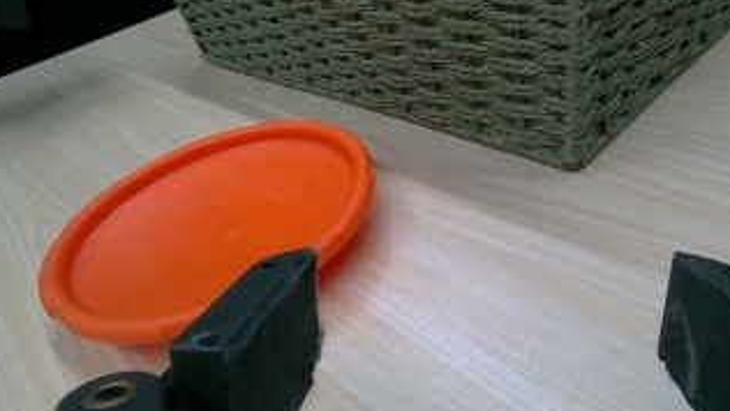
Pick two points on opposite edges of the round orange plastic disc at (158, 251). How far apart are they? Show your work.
Physical size ~ 14.6 cm
Opposite edges: (47, 308), (363, 148)
Size in pixels = sqrt((363 - 47)**2 + (308 - 148)**2) = 354 px
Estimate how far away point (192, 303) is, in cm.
20.6
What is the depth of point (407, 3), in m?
0.243
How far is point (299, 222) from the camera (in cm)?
23.4
